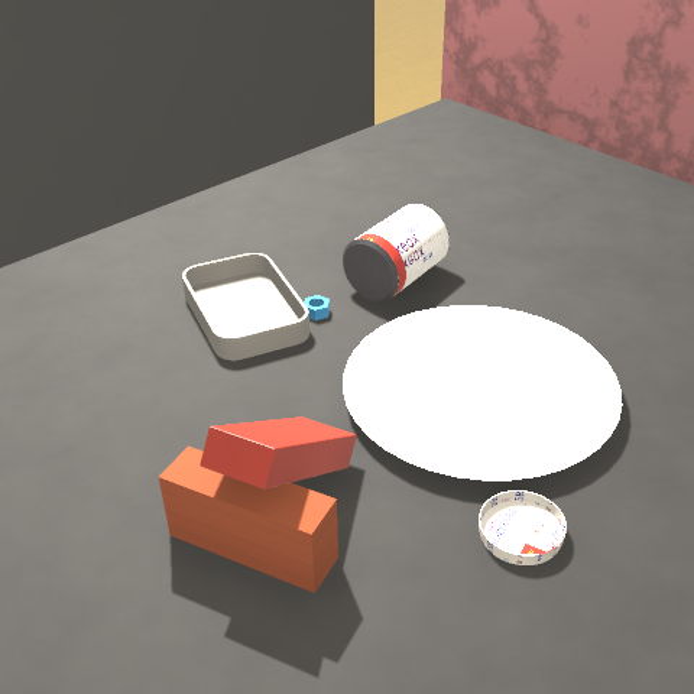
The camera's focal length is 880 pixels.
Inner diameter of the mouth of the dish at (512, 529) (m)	0.066
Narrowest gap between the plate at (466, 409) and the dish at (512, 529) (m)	0.009
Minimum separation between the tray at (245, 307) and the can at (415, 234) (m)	0.063
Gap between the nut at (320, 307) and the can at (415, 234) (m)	0.037
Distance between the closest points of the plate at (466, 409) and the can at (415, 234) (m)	0.034
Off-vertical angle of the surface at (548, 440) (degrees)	75
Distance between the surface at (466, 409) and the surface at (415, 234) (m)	0.230
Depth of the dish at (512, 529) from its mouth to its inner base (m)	0.010
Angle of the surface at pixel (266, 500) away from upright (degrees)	90
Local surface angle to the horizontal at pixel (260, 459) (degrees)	55
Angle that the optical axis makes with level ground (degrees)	36
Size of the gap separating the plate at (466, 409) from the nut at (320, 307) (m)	0.068
